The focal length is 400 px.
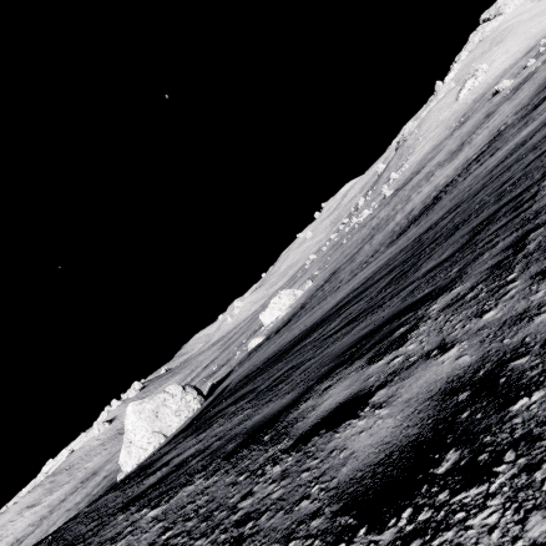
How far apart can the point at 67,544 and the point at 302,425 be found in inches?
152

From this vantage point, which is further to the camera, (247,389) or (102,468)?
(102,468)

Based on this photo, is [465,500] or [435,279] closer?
[465,500]

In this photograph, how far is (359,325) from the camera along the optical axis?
569 cm

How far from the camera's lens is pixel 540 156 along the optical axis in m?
9.49

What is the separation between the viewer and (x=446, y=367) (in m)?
2.05

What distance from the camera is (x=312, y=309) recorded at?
24.9m

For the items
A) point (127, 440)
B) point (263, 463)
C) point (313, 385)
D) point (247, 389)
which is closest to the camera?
point (263, 463)

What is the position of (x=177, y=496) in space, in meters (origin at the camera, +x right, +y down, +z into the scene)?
(-0.80, 1.90, 3.20)

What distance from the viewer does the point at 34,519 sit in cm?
6142

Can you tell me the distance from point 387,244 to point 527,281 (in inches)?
959

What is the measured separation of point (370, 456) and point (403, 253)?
12558 millimetres

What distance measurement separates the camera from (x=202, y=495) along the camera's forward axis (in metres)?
2.79

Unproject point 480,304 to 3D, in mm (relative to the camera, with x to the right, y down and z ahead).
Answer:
(1359, 221, 2587)

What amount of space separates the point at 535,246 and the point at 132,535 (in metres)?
3.85

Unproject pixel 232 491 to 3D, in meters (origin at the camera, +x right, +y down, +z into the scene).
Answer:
(-0.26, 1.42, 2.45)

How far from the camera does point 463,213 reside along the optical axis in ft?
35.6

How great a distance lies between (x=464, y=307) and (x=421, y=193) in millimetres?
39949

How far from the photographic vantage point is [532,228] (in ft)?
11.6

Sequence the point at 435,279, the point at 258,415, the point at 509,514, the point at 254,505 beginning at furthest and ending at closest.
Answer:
the point at 435,279 → the point at 258,415 → the point at 254,505 → the point at 509,514

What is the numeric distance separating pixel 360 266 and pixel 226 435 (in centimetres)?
2358

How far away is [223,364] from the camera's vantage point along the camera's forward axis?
5194 centimetres
